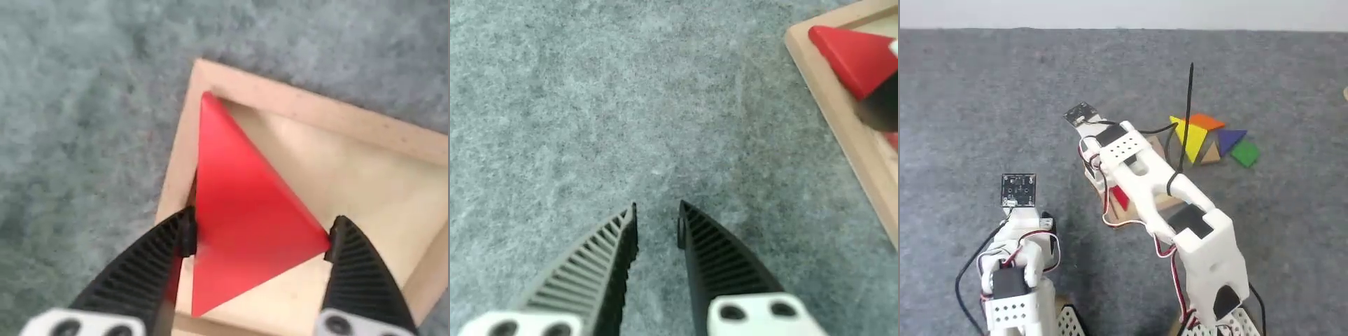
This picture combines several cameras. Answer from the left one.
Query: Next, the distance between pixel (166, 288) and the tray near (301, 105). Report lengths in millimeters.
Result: 74mm
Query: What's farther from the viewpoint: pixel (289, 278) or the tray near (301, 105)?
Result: Pixel (289, 278)
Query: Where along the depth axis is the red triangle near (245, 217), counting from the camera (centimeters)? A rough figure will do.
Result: 11cm
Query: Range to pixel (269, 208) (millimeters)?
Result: 111mm
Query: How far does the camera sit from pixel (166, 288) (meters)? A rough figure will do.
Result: 0.09m
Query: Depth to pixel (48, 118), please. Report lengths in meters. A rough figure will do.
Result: 0.12m
